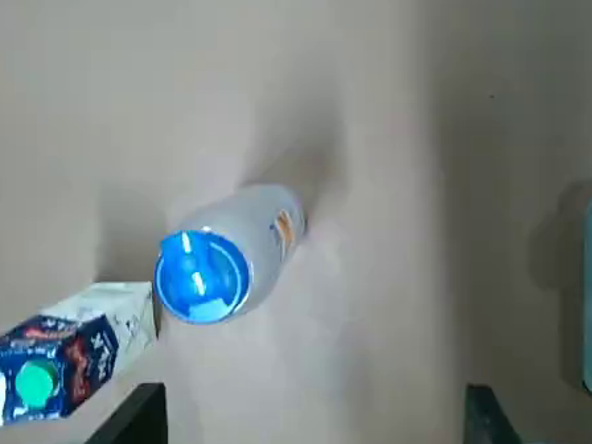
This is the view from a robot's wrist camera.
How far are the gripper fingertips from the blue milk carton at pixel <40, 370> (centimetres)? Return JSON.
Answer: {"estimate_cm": 38.4}
